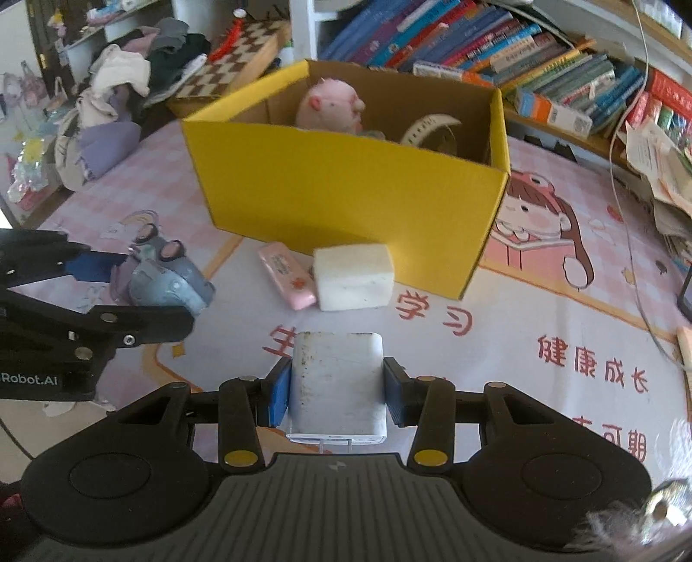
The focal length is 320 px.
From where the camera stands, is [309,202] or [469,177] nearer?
[469,177]

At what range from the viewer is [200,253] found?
0.284 meters

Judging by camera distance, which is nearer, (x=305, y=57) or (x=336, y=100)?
(x=336, y=100)

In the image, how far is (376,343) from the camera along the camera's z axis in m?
0.137

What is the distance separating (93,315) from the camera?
0.102m

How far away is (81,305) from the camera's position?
24.8cm

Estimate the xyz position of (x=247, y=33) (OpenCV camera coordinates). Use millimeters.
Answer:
(-186, -538, 505)

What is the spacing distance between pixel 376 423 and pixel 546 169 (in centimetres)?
46.4

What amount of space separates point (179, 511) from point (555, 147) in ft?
2.705

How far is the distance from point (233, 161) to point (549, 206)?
357 millimetres

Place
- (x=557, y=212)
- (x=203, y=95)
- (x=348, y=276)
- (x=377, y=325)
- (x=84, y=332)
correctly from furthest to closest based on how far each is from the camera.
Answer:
(x=203, y=95), (x=557, y=212), (x=377, y=325), (x=348, y=276), (x=84, y=332)

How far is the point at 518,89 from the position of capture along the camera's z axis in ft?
1.413

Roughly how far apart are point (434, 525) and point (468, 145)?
382 mm

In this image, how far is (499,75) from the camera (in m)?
0.447

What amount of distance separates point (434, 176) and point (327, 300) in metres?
0.109

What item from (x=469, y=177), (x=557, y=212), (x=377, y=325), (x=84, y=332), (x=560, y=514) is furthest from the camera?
(x=557, y=212)

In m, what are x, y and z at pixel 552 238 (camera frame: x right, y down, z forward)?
(0.234, -0.054, 0.291)

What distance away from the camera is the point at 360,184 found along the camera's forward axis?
0.196m

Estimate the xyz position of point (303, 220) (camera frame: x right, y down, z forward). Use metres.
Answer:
(-0.025, -0.052, 0.244)

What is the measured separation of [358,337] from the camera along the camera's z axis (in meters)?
0.138

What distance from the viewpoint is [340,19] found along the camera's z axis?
0.497m

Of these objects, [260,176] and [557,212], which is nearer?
[260,176]

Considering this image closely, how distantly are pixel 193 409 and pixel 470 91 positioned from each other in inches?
14.55
